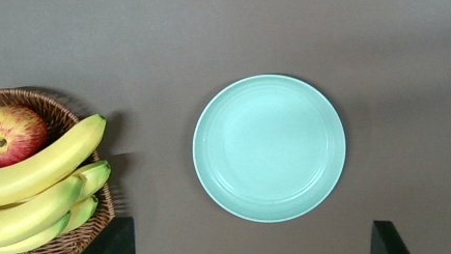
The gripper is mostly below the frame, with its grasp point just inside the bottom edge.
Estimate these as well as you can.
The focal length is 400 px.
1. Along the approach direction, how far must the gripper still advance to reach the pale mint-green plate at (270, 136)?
Approximately 0.375 meters.
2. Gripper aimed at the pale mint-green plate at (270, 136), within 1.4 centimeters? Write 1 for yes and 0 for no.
0
